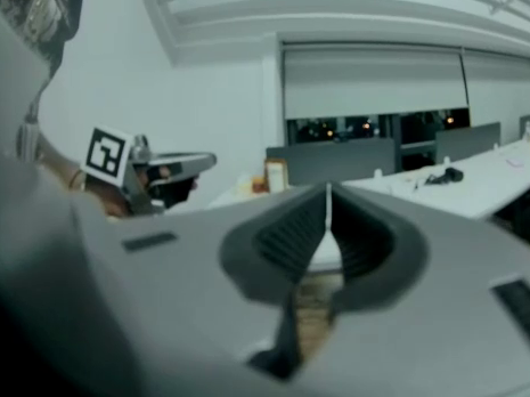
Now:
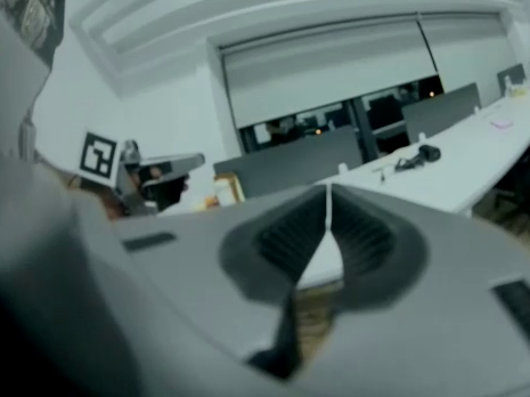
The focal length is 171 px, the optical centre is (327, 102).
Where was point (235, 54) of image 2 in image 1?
[296, 52]
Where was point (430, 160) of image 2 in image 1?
[454, 180]
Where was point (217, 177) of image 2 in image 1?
[269, 160]
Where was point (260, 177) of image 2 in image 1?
[306, 167]
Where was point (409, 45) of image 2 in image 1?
[448, 75]
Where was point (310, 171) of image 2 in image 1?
[347, 171]
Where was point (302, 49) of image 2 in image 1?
[357, 61]
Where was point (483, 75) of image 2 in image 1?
[508, 116]
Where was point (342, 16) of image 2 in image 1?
[397, 39]
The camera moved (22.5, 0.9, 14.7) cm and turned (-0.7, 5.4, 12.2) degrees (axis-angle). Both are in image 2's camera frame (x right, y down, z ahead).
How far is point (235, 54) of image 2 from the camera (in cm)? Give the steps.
Same point in image 1: (296, 52)
Lens distortion: too large to triangulate
Depth ~ 118.9 cm
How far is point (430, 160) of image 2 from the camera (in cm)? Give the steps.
Same point in image 1: (454, 180)
Lens distortion: too large to triangulate
Depth ~ 69.6 cm
